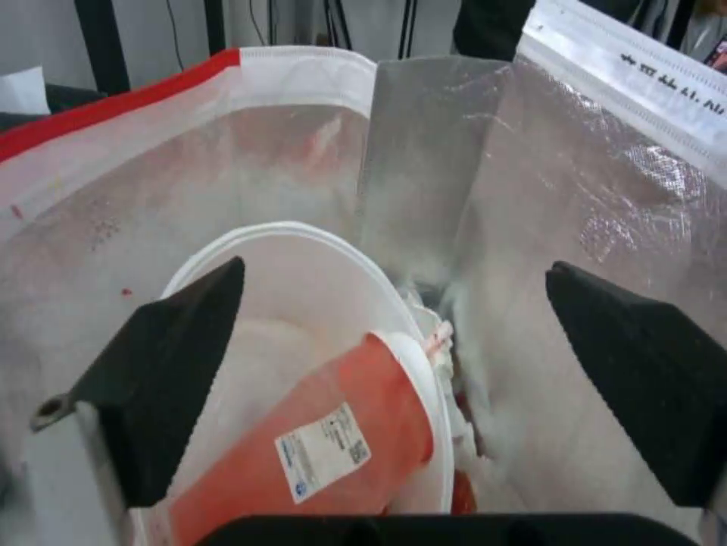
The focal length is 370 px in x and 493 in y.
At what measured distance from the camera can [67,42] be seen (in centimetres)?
65.5

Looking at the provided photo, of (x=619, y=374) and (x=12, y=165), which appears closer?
(x=619, y=374)

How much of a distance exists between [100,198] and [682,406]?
9.83 inches

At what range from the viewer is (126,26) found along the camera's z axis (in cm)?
72.0

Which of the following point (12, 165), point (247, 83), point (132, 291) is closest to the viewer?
point (12, 165)

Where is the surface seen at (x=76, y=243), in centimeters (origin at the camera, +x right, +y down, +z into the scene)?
(-16.3, -1.2, 20.5)

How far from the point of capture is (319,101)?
0.25 m

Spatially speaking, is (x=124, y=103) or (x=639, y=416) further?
(x=124, y=103)

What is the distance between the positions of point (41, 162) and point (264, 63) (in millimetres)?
119

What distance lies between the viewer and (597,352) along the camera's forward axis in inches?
3.83

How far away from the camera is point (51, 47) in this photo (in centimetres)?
63.0

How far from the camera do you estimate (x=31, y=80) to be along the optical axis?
514mm

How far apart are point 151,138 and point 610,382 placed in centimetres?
22.3

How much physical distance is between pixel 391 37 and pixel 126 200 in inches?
101.39

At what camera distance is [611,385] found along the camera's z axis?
0.304ft

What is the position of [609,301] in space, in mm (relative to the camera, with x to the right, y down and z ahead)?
(62, 6, 93)

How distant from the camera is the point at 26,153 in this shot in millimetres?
163
